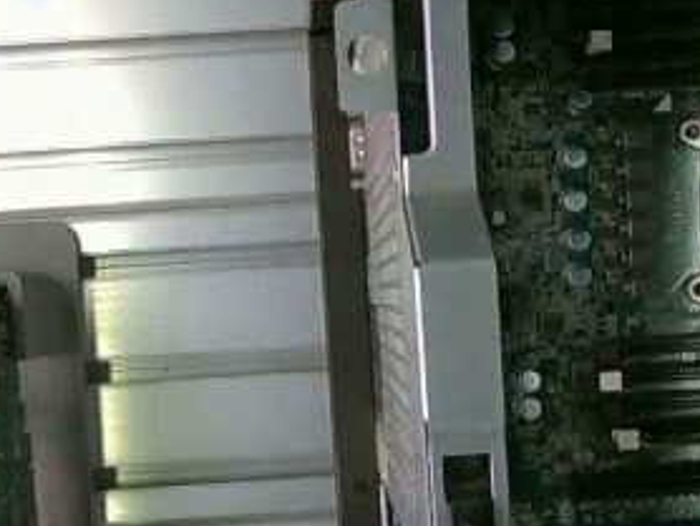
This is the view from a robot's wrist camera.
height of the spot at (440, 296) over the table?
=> 16.5 cm
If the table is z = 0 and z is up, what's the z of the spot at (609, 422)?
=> 1.9 cm
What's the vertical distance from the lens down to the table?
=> 36.8 cm
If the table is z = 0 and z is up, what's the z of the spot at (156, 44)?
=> 0.0 cm
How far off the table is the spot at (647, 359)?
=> 1.7 cm
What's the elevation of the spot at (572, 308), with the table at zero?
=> 1.5 cm
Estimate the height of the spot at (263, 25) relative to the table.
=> 0.0 cm
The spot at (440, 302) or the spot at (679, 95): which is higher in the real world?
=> the spot at (440, 302)
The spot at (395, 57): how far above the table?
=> 15.1 cm
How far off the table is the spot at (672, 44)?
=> 1.9 cm
